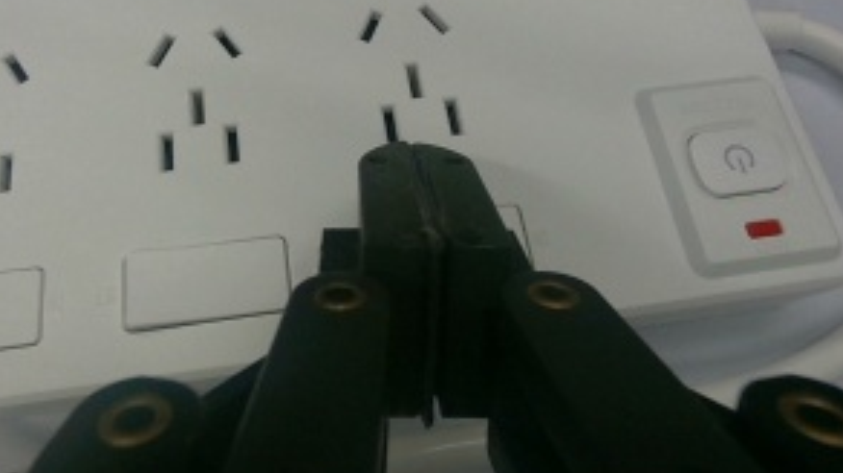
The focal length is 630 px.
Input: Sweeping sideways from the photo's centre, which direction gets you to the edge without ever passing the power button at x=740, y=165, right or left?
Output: left
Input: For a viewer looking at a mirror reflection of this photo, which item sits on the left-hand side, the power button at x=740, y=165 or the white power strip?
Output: the power button
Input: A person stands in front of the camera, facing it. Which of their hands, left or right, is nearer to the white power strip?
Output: right
